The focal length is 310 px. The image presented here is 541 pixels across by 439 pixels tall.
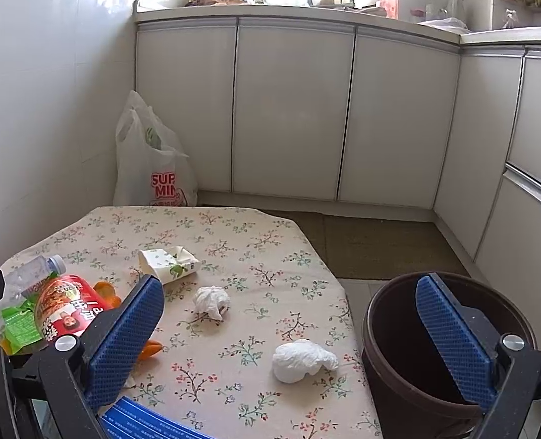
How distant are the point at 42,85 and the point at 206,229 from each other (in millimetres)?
576

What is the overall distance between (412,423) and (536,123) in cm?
69.3

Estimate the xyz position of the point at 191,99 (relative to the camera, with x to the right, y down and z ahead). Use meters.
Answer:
(-0.291, -0.427, 1.042)

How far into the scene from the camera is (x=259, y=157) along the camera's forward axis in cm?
112.3

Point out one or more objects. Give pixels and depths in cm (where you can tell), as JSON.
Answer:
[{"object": "green mat", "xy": [373, 241], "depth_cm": 107.4}, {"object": "dark brown bin", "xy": [437, 362]}]

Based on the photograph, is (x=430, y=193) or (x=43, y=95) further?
(x=430, y=193)

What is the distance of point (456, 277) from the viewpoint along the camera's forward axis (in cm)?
43.2

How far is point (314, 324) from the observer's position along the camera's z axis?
39.7 centimetres

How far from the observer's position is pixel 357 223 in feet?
3.884

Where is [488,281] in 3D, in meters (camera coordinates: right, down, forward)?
(0.604, 0.192, 0.708)

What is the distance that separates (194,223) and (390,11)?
1.482 metres

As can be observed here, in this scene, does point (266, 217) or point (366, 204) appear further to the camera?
point (366, 204)

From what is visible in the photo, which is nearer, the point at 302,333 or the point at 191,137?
the point at 302,333

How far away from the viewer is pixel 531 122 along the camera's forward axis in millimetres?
527

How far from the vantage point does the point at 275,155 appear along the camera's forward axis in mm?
1114

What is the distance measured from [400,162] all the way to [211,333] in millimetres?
960

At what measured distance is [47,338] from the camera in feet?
0.706

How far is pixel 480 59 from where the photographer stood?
0.726m
